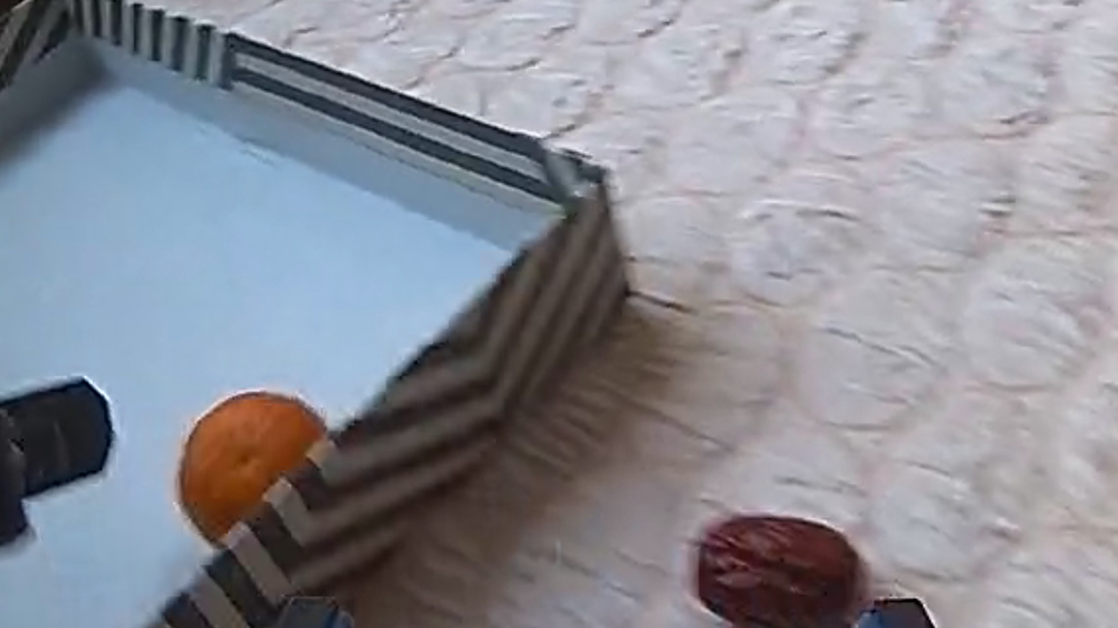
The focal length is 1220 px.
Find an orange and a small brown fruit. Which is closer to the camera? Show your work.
Orange: pixel (241, 441), depth ≈ 21.5 cm
Small brown fruit: pixel (776, 575), depth ≈ 19.4 cm
Comparison: 19.4 < 21.5
Closer: small brown fruit
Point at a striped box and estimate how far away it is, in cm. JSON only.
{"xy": [428, 434], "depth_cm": 21.6}
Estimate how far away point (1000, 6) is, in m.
0.31
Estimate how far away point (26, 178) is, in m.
0.34
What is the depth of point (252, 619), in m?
0.20
